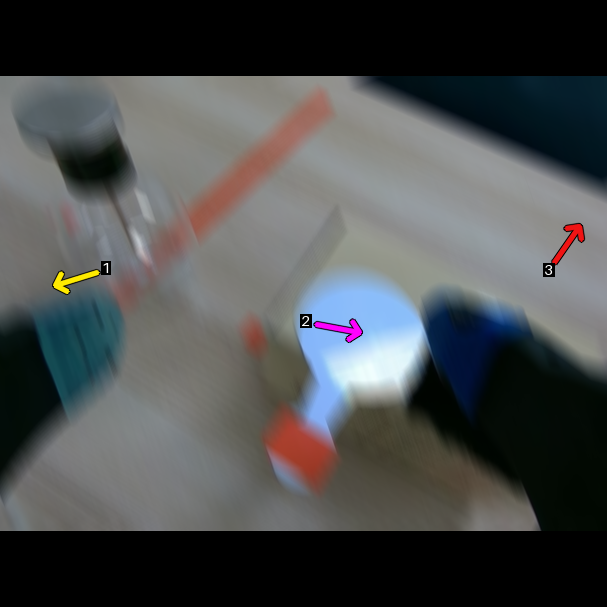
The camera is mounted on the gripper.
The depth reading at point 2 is eight inches.
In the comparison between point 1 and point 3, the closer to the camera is point 1.
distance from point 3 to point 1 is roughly twenty-one inches
